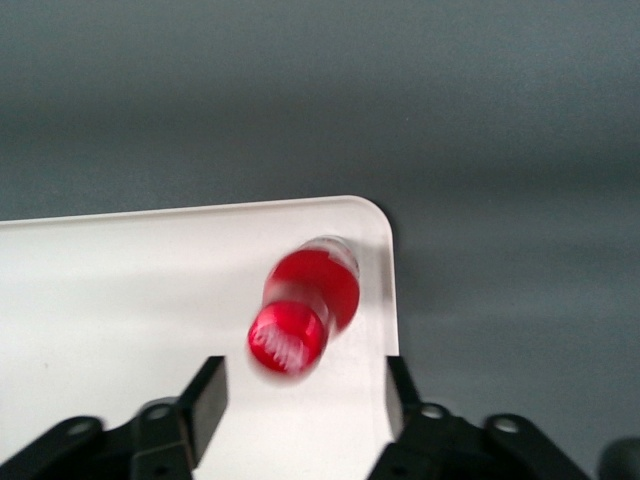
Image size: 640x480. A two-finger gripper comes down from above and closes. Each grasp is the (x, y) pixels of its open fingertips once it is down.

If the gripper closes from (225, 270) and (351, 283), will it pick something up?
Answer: No

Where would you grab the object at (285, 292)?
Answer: [[216, 309], [373, 305]]

